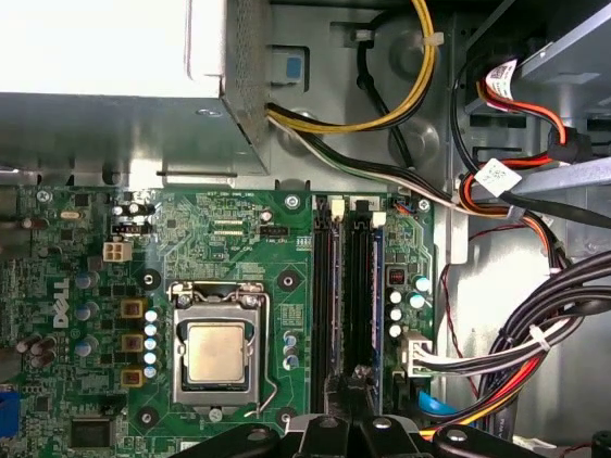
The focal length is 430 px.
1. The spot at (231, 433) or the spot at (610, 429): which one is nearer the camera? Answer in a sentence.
The spot at (231, 433) is in front.
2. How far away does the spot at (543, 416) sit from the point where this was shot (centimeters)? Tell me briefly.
Somewhere near 25.9 cm.
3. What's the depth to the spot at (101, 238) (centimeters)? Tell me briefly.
About 23.5 cm from the camera.
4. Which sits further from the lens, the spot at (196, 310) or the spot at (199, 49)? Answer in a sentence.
The spot at (196, 310), it's more distant.
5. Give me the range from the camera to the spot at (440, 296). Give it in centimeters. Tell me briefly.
24.9 cm, roughly.
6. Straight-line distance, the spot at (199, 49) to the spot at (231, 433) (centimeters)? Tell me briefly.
Roughly 8.7 cm.
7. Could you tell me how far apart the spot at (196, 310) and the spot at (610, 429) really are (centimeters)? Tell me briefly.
About 26.2 cm apart.
